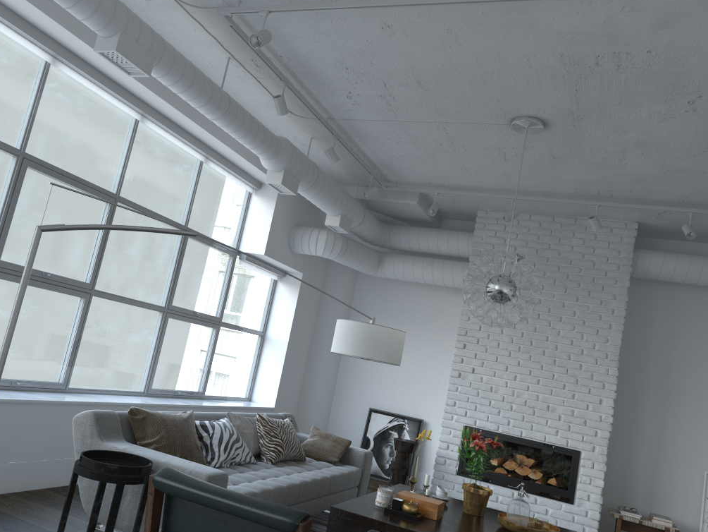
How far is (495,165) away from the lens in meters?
5.66

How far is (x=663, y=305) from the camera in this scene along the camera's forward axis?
22.0 ft

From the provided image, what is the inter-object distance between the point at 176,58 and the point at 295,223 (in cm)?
327

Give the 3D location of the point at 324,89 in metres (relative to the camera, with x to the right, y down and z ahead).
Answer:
(-0.23, -1.35, 4.80)

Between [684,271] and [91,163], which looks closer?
[684,271]

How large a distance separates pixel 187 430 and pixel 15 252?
56.8 ft

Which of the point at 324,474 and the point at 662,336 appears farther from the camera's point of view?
the point at 662,336

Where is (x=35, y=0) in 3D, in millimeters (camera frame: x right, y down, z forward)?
(-1917, -1596, 3760)

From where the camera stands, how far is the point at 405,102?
4744 millimetres

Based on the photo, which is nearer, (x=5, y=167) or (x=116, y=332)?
(x=5, y=167)

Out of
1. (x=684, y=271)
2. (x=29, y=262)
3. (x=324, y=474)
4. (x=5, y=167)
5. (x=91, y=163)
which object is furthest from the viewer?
(x=91, y=163)

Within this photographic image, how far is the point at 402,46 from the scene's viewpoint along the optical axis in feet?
12.9

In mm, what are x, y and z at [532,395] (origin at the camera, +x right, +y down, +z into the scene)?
(1837, 1328, 6416)

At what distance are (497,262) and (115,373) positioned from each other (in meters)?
20.6

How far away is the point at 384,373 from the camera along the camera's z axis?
766cm

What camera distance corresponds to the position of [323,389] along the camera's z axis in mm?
7710

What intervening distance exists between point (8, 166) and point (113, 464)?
696 inches

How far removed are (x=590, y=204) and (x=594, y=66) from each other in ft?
7.95

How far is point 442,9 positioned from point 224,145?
2796 mm

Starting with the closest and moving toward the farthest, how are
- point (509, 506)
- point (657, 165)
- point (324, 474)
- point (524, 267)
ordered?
point (509, 506) < point (524, 267) < point (324, 474) < point (657, 165)

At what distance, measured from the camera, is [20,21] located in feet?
12.9

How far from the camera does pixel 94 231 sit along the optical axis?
20.9 metres

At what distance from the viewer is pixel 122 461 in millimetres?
3251
